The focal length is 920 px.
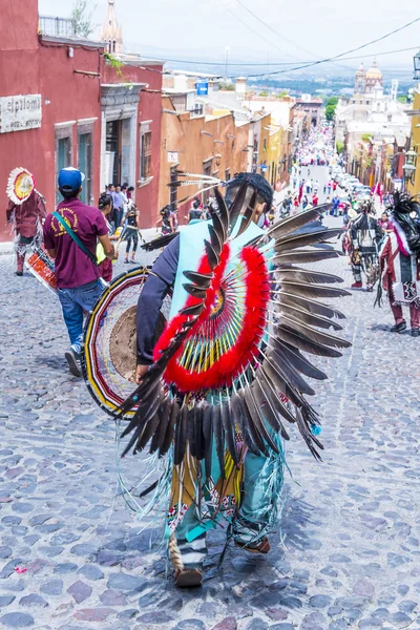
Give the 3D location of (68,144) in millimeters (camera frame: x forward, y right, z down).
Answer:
(20703, -3174, -3835)

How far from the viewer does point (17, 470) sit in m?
4.79

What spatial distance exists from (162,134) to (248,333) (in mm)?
27154

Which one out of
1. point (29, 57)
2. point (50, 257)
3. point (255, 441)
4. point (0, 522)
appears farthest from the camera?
point (29, 57)

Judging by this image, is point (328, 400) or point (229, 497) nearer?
point (229, 497)

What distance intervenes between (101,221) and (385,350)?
4428 mm

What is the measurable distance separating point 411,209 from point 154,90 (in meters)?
18.3

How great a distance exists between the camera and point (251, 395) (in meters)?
3.33

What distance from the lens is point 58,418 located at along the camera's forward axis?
19.4 ft

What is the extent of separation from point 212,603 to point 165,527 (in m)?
0.38

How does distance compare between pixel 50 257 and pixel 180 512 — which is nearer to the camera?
pixel 180 512

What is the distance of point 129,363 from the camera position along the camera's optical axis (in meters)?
3.95

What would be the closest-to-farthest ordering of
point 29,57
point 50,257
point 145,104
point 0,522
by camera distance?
1. point 0,522
2. point 50,257
3. point 29,57
4. point 145,104

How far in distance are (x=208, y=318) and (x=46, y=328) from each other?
19.4 feet

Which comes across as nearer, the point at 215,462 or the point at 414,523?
the point at 215,462

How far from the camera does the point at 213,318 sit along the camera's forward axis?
3.35 m

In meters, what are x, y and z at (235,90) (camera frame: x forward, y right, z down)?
(78.00, 2.18, -18.98)

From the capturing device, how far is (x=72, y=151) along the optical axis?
21.0 meters

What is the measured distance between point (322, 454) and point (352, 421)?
3.17 feet

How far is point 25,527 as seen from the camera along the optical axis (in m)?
4.07

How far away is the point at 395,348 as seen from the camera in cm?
1012

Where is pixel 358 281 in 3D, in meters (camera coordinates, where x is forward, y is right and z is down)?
(17.69, 2.85, -0.64)

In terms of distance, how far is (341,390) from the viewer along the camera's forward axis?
7.69m
